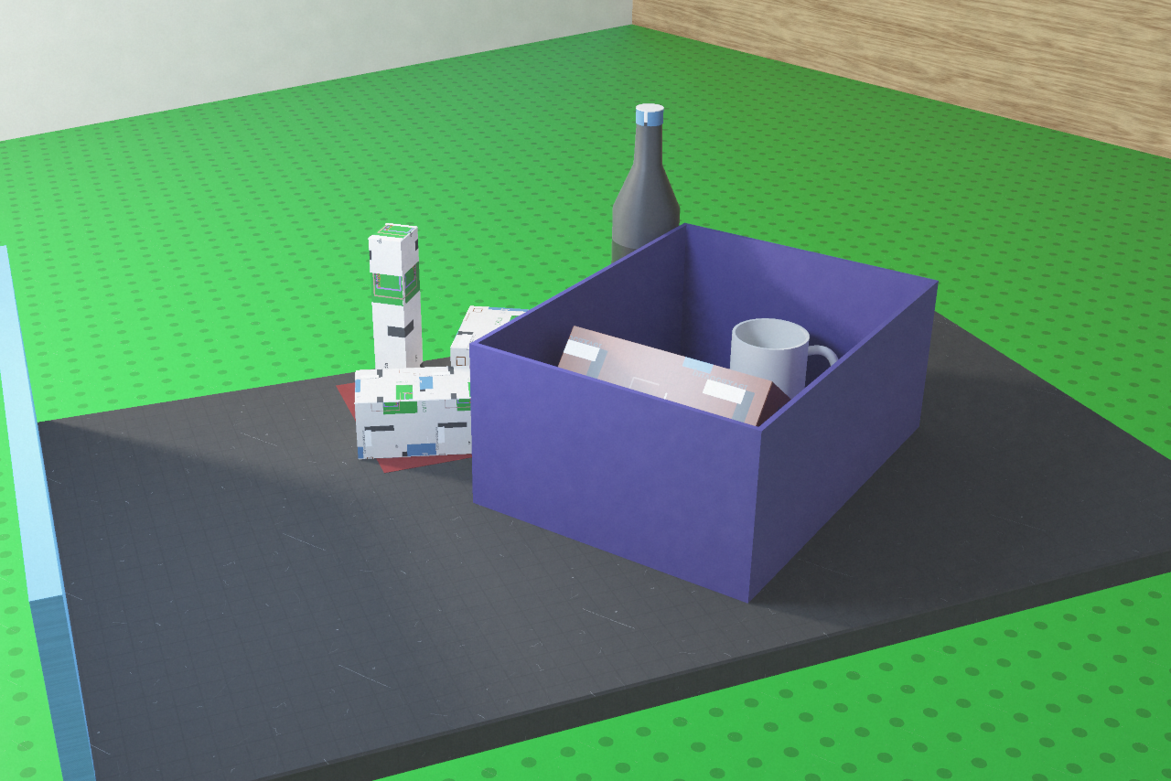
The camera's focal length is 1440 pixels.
(1) What's the camera's distance to the box seen at column 396, row 296 (m)? Format: JSON
Solution: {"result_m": 1.50}
(2) Can you tell how much farther the camera is from the spot at pixel column 428, row 355 than from the spot at pixel column 603, row 320 (m)? Format: JSON
Solution: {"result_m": 1.72}
(3) The spot at pixel column 779, row 509 is it farther from camera than the spot at pixel column 879, row 160? Format: JSON
Solution: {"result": false}
